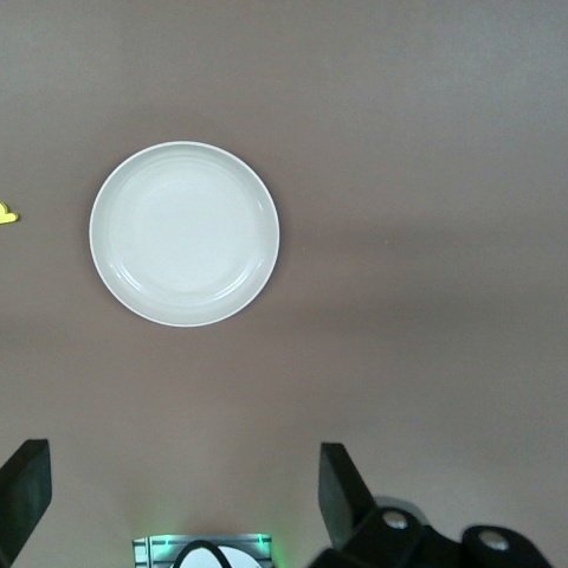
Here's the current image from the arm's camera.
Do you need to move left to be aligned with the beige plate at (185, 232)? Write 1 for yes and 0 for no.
1
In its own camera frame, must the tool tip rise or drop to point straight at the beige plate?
up
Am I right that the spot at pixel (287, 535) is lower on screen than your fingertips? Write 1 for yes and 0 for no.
1
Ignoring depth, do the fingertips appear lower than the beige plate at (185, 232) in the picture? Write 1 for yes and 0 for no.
1
